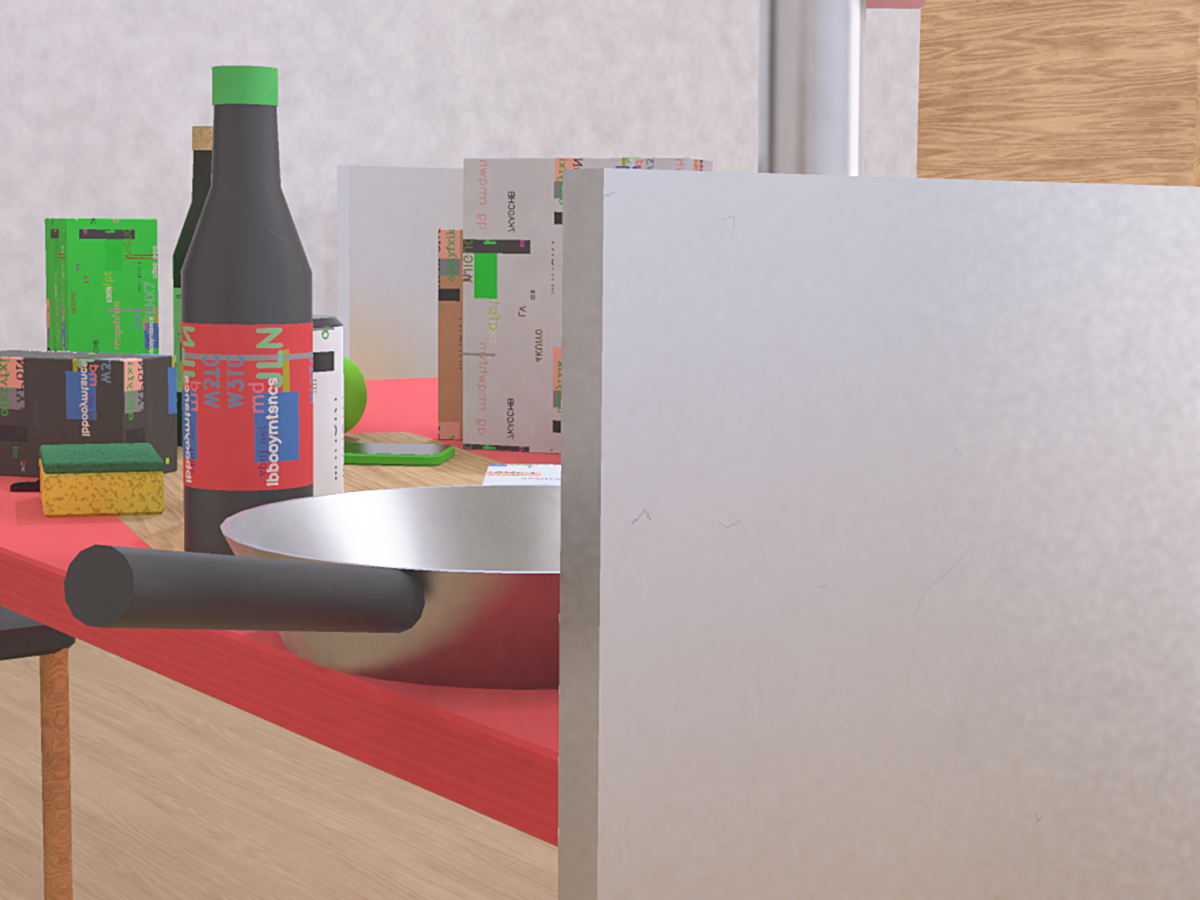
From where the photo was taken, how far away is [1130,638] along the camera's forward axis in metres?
0.72

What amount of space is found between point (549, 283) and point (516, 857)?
1502 millimetres

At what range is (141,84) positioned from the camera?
4447mm

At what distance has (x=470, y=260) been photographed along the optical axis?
1472mm

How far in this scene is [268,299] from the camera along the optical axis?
923 mm

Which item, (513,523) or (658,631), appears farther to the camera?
(513,523)

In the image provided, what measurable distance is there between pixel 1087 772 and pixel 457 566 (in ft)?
0.98

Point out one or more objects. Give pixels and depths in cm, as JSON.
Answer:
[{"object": "box", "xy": [84, 404], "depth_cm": 128.1}, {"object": "bottle", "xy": [244, 324], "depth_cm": 92.1}]

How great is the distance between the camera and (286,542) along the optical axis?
33.04 inches

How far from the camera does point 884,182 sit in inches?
24.92

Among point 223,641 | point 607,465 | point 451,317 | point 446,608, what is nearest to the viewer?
point 607,465

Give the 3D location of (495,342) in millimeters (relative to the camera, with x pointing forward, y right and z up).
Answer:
(1471, -75, 77)

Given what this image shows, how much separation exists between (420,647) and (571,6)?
4634mm

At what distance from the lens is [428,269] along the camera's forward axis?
453.5 cm

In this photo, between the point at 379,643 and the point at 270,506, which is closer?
the point at 379,643

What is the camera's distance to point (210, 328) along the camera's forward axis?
3.028 feet

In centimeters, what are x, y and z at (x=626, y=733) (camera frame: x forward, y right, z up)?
(59.3, 0.8, -8.2)

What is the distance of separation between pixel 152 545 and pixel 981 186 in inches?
20.54
